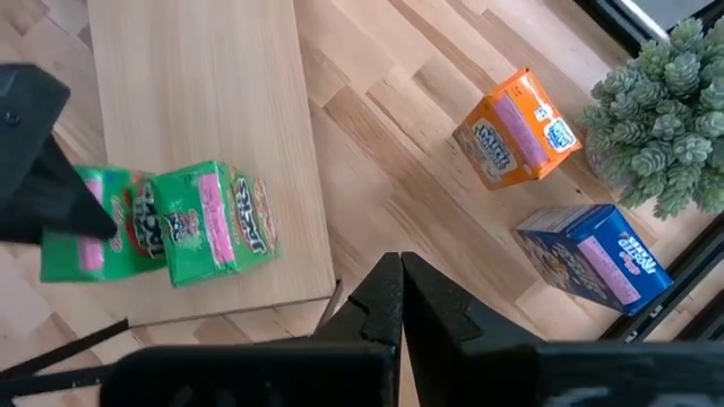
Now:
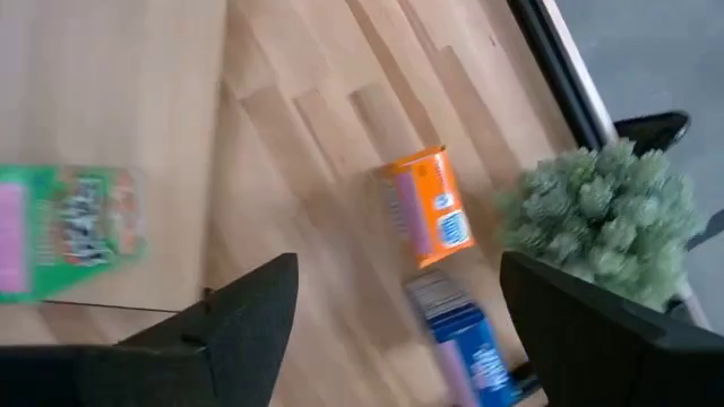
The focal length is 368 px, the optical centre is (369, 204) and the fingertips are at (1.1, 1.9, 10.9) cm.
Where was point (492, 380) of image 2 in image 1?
[642, 265]
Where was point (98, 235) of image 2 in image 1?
[256, 229]
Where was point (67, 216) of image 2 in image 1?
[239, 208]
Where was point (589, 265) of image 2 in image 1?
[700, 133]
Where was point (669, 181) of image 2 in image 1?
out of view
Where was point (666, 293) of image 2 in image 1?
out of view
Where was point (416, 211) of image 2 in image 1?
[521, 128]
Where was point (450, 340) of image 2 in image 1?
[589, 237]
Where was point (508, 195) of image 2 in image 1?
[589, 108]
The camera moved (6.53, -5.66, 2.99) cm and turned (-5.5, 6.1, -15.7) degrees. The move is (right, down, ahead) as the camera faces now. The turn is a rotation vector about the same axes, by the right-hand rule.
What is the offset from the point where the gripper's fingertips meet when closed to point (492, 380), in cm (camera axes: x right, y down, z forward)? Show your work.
In image 1: (642, 265)
Lens distortion: small
Without the rotation = (642, 265) rotated by (5.5, -6.1, 15.7) degrees = (562, 287)
Disparity in y = 287 - 380 = -93 px
Pixels from centre = 287 - 204 = 83 px
Depth = (focal length × move down - pixels from centre × move ahead) / disparity = (368 × (-5.66) - 83 × 2.99) / (-93) = (-2082.88 - 248.17) / (-93) = -2331.05 / (-93) = 25.1 cm
Right of the camera = (x - centre x) × depth / focal length = (492 - 369) × 25.1 / 368 = 8.4 cm
Down from the camera = (y - centre y) × depth / focal length = (380 - 204) × 25.1 / 368 = 12.0 cm
From the fingertips = (right, down, depth) - fingertips = (8.4, 12.0, 25.1) - (1.1, 1.9, 10.9) = (7.3, 10.1, 14.2) cm
If I closed now, would that point be between the fingertips? no
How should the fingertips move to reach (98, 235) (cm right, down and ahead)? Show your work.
In image 1: (256, 229)
Lens distortion: small
Without the rotation = (256, 229) rotated by (5.5, -6.1, 15.7) degrees = (214, 156)
Disparity in x = 214 - 98 = 116 px
Pixels from centre = 214 - 369 = -155 px
Depth = (focal length × move right - pixels from centre × move ahead) / disparity = (368 × 6.53 - (-155) × 2.99) / 116 = (2403.04 - (-463.45)) / 116 = 2866.49 / 116 = 24.7 cm
Right of the camera ≈ -18.4 cm
Down from the camera ≈ 2.1 cm
From the fingertips = (right, down, depth) - fingertips = (-18.4, 2.1, 24.7) - (1.1, 1.9, 10.9) = (-19.5, 0.2, 13.8) cm
If I closed now, would that point be between the fingertips? no
